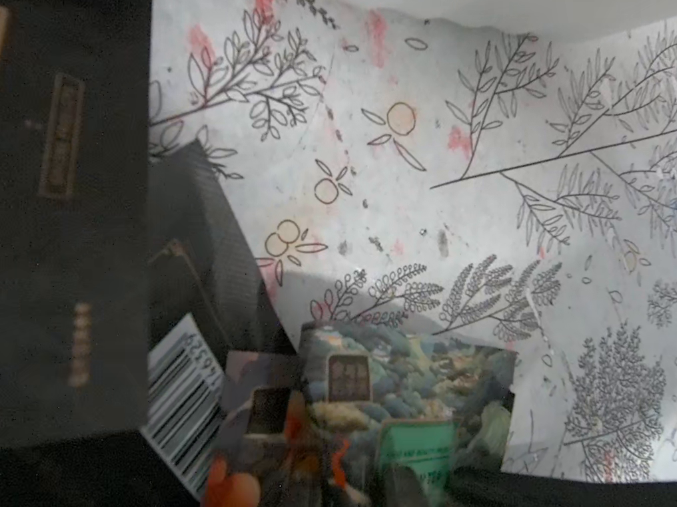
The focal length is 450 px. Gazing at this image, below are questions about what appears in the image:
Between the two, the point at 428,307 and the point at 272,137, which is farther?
the point at 428,307

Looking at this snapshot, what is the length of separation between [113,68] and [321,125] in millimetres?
44

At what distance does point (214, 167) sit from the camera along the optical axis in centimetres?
9.2

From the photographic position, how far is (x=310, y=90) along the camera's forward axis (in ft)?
0.332

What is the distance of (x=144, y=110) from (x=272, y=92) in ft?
0.096

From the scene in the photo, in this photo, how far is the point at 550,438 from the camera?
0.483 feet

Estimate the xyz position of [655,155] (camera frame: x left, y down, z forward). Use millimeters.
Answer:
(-123, -36, 170)

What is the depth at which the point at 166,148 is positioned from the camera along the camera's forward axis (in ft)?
0.287

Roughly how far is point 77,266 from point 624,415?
7.23 inches

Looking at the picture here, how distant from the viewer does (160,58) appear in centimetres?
8.6

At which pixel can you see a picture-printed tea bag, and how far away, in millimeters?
(405, 378), 101 millimeters

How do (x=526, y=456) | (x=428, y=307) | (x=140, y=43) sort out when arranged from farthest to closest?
1. (x=526, y=456)
2. (x=428, y=307)
3. (x=140, y=43)

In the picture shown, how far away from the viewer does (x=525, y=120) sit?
135 mm

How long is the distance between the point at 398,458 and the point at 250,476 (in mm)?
30

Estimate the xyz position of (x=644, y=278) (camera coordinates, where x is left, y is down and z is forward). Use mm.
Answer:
(-117, 9, 170)

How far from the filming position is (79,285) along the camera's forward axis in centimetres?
6.7

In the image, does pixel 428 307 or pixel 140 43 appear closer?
pixel 140 43

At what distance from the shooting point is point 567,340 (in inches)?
5.89
